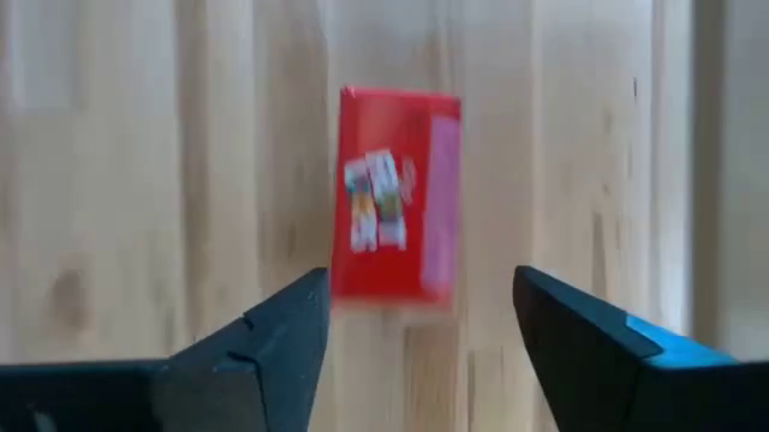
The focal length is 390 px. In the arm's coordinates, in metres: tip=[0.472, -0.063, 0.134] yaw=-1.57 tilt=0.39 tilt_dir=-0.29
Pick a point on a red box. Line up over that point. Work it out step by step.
Red box: pixel (393, 262)
Where the gripper would land: (421, 276)
Error right in the picture ≈ -0.009 m
Error up in the picture ≈ 0.004 m
Picture right, in the arm's axes = (cos(yaw), sin(yaw)) = (cos(-1.57), sin(-1.57)) = (0.001, -1.000)
Picture up, in the arm's axes = (-sin(yaw), cos(yaw)) = (1.000, 0.001)
Move = error right × picture right + error up × picture up = -0.009 × (0.001, -1.000) + 0.004 × (1.000, 0.001) = (0.004, 0.009) m
Target = tip + move = (0.472, -0.063) + (0.004, 0.009) = (0.476, -0.054) m
Length of the move = √(0.004² + 0.009²) = 0.010 m
Lined up before the move (within 0.02 m)? 0.010 < 0.02, so yes
